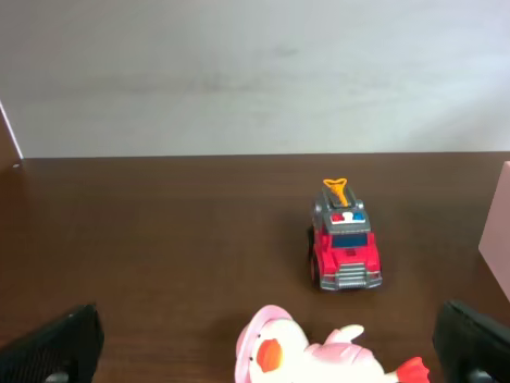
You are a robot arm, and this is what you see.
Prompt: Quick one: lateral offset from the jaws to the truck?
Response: right 67 mm

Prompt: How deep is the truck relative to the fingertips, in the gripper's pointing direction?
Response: approx. 200 mm

